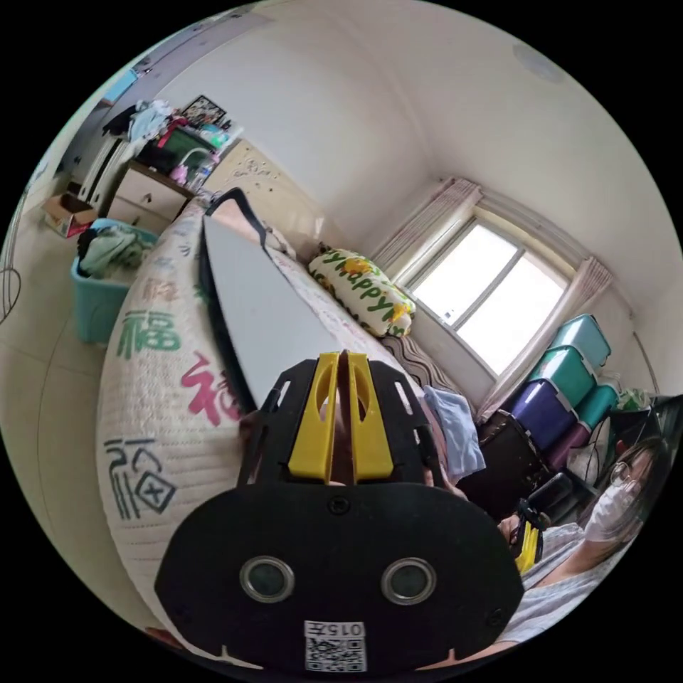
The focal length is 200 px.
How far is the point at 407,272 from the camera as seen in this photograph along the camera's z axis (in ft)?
7.331

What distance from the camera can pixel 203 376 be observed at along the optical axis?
0.219 m

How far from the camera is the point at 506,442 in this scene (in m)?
0.934

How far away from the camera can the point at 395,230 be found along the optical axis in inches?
88.81

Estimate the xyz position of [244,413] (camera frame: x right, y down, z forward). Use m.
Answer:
(-0.125, 0.083, 0.226)

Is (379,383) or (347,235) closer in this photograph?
(379,383)

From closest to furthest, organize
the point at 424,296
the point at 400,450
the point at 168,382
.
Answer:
the point at 400,450 → the point at 168,382 → the point at 424,296

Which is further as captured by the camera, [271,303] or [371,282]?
[371,282]

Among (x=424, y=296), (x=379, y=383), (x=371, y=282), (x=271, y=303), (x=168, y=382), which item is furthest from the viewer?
(x=424, y=296)

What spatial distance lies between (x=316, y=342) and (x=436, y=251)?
242.0 centimetres

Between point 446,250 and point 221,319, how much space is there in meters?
2.742

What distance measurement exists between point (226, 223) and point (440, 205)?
8.125 feet

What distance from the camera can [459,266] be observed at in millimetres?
2120

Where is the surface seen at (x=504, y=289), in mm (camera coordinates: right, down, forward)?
(1842, -671, 1774)

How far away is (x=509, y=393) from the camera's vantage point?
1227mm

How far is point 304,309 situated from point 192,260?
446 millimetres

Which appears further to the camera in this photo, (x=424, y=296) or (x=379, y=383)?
(x=424, y=296)

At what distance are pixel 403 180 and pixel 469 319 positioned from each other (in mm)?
2097

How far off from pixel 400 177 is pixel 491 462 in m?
3.261

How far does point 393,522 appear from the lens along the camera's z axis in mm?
40

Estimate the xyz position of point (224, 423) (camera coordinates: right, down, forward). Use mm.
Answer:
(-136, 86, 195)

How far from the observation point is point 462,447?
0.626 metres

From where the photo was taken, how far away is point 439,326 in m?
1.926
